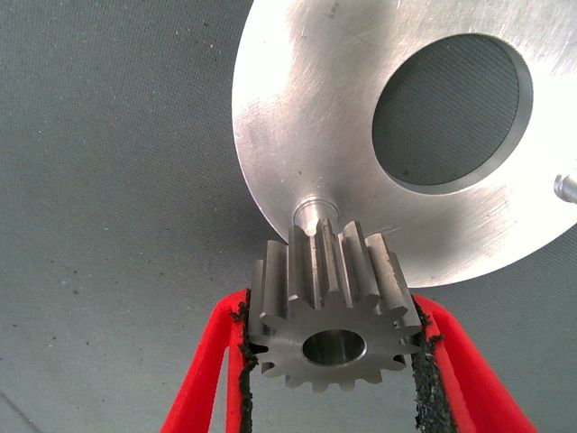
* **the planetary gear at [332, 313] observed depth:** 7.7 cm
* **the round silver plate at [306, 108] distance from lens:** 10.9 cm
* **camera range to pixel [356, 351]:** 8.7 cm
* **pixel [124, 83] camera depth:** 10.6 cm
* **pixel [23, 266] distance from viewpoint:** 14.1 cm
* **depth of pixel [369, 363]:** 8.8 cm
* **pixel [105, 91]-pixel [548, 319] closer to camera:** pixel [105, 91]
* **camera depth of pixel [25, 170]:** 12.0 cm
